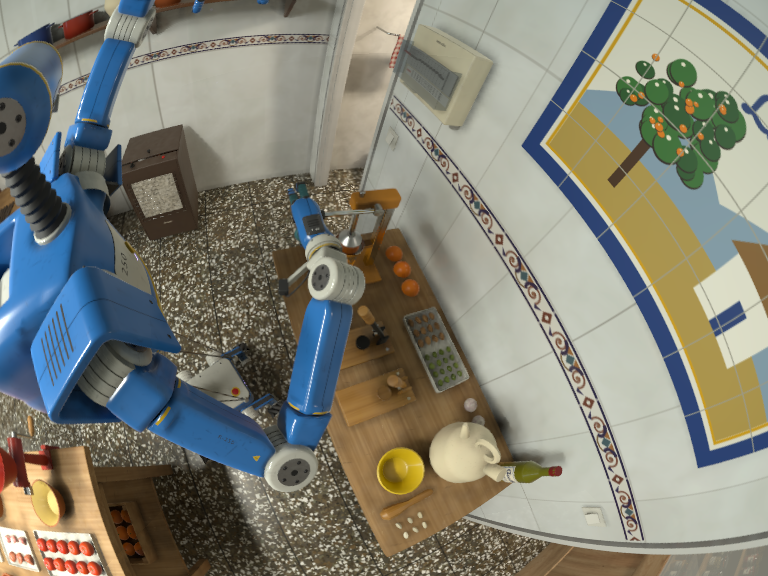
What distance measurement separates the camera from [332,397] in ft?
1.528

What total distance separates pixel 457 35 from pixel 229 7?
1.484 metres

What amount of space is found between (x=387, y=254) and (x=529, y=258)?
1.984 feet

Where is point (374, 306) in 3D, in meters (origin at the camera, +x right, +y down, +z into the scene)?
(-0.034, 0.067, 1.081)

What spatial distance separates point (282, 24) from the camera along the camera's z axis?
1293mm

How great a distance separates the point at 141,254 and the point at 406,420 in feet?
7.256

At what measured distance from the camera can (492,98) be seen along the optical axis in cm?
67.2

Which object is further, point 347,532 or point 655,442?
point 347,532

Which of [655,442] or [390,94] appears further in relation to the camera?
[390,94]

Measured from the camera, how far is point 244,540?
110.1cm

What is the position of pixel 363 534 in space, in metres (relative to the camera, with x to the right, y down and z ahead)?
(-0.116, 1.400, 1.290)

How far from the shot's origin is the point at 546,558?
1240 millimetres

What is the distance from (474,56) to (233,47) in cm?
166.6

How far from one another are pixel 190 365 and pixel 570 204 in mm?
1980

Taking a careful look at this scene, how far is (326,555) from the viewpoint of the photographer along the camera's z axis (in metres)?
1.174

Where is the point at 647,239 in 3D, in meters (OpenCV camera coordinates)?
(0.514, -0.095, 0.418)

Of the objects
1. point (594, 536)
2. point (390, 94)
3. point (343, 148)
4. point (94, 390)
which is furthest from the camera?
point (343, 148)

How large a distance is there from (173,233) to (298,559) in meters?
2.328

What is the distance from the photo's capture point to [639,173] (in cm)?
39.6

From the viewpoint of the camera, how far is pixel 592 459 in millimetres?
599

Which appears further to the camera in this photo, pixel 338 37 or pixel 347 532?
pixel 338 37

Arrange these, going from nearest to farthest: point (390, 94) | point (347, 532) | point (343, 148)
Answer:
point (390, 94) → point (347, 532) → point (343, 148)

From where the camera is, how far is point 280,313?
185.2 centimetres
